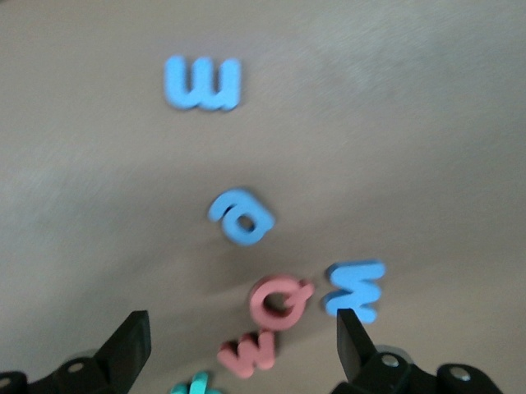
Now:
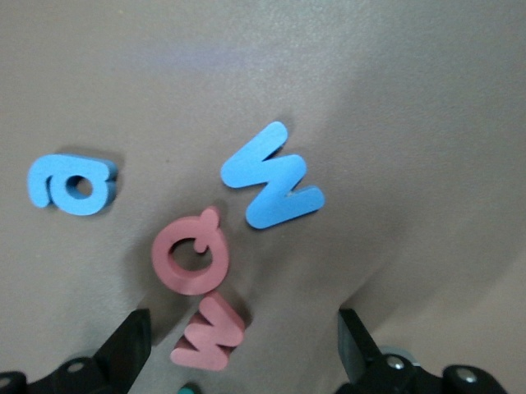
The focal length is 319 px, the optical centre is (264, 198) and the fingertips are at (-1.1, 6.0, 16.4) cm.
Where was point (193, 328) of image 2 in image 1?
[246, 344]
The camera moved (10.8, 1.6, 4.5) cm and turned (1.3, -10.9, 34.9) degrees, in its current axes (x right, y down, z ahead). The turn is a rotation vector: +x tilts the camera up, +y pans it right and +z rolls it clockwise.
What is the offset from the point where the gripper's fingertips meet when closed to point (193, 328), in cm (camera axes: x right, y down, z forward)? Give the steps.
Match in image 1: (246, 344)
Lens distortion: small
With the camera's turn undone = (246, 344) rotated by (-1.3, 10.9, -34.9) degrees = (397, 322)
Shift in x = 397 − 193 = 204 px
Pixels from centre = 397 − 264 = 133 px
Depth = (focal length × move right − pixels from centre × move ahead) / shift = (319 × 10.8 − 133 × 4.5) / 204 = (3445.2 − 598.5) / 204 = 2846.7 / 204 = 14.0 cm
Right of the camera = (x − centre x) × depth / focal length = (193 − 264) × 14.0 / 319 = -3.1 cm
Down from the camera = (y − centre y) × depth / focal length = (328 − 198) × 14.0 / 319 = 5.7 cm
Offset = (right, down, depth) − fingertips = (-3.1, 5.7, 14.0) − (-1.1, 6.0, 16.4) = (-2.0, -0.3, -2.4) cm
Between the fingers? maybe
